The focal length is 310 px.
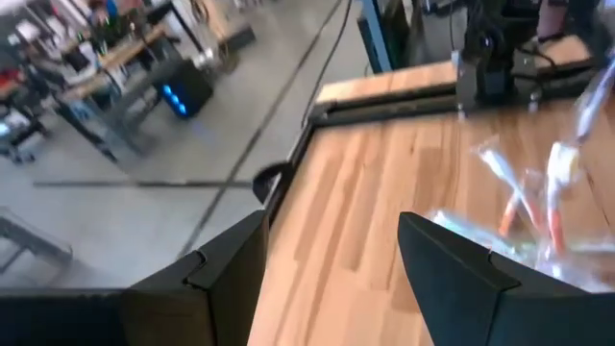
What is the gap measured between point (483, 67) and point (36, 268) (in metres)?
3.500

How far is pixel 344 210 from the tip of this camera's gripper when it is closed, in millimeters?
422

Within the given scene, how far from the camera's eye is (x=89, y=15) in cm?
305.4

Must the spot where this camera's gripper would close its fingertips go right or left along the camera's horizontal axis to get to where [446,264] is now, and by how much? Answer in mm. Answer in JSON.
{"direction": "right", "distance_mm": 24}

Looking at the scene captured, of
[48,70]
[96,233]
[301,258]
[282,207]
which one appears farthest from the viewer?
[48,70]

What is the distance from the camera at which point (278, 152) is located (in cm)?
231.9

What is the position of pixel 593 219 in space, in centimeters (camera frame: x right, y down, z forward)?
(33.2, 5.1, 35.9)

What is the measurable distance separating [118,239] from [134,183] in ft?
2.458

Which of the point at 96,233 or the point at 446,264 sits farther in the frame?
the point at 96,233

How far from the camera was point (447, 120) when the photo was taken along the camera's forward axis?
0.570 m

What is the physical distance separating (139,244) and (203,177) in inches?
26.59

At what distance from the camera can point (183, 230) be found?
2165 mm

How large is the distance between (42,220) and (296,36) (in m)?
3.555

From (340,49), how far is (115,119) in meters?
2.412

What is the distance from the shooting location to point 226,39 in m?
4.194

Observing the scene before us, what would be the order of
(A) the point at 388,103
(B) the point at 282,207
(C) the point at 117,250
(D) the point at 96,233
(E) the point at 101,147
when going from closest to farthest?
1. (B) the point at 282,207
2. (A) the point at 388,103
3. (C) the point at 117,250
4. (D) the point at 96,233
5. (E) the point at 101,147

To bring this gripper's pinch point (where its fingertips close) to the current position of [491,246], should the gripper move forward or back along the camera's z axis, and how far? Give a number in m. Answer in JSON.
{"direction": "forward", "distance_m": 0.274}

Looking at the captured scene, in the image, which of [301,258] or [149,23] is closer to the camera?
[301,258]

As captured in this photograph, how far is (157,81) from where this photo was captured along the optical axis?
3239 millimetres

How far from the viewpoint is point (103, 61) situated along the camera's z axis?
2.904m

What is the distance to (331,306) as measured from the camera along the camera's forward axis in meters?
0.422

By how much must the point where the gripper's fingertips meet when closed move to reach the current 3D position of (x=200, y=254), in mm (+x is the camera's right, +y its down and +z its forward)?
(-36, -1, -37)

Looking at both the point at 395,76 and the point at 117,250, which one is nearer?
the point at 395,76

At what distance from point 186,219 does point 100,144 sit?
208.7cm

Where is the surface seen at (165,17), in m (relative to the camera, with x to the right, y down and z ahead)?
(-1.657, -1.820, 3.553)

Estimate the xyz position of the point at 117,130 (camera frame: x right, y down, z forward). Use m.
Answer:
(-2.015, -0.477, 3.243)

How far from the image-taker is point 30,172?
14.643 ft
